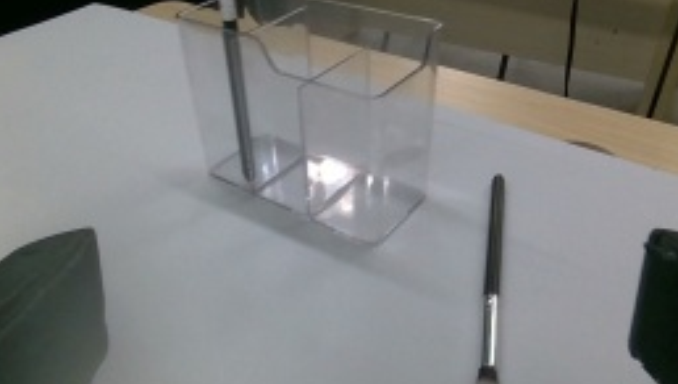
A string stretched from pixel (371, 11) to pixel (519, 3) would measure 126.2 cm.
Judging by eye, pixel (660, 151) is 40.0 cm from the camera.
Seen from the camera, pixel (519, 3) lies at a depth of 142.5 cm.
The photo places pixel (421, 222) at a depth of 31.1 cm.
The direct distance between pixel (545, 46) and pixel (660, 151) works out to 113.1 cm.
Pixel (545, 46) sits 144.2 cm from the camera.
